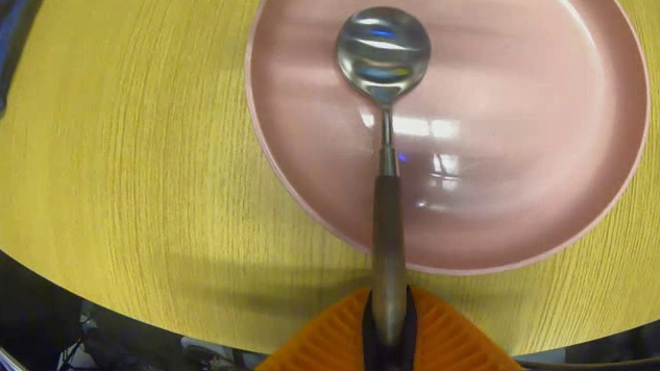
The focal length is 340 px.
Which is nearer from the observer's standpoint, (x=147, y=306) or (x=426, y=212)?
(x=426, y=212)

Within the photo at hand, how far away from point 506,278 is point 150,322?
0.222 m

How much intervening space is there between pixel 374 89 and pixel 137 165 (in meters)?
0.141

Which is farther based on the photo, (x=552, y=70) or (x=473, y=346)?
(x=552, y=70)

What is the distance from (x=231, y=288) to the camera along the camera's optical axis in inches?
6.77

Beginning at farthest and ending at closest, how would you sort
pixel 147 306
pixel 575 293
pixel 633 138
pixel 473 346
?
1. pixel 147 306
2. pixel 575 293
3. pixel 633 138
4. pixel 473 346

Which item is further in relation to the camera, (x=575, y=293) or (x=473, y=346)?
(x=575, y=293)

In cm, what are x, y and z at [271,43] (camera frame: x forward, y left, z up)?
(13.6, 2.9, 7.1)

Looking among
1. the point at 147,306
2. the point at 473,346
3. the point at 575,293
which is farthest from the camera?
the point at 147,306

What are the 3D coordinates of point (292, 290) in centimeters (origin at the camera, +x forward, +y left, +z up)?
(16.9, 2.2, -6.3)

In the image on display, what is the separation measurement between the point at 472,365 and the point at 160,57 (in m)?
0.220

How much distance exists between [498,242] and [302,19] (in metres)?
0.154

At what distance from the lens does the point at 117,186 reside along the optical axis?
0.567 feet

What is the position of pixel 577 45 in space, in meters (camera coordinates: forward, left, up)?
(0.131, -0.133, 0.087)

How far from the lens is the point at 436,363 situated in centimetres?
8.7

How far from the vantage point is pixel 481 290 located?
0.534ft

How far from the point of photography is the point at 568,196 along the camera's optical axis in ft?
0.452

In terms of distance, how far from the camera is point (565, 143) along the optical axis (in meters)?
0.140

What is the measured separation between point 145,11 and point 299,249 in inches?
7.58

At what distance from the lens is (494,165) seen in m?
0.147

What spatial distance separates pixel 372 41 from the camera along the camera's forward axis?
0.432 feet

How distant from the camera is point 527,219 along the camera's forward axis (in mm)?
143

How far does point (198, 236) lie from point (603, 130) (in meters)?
0.228
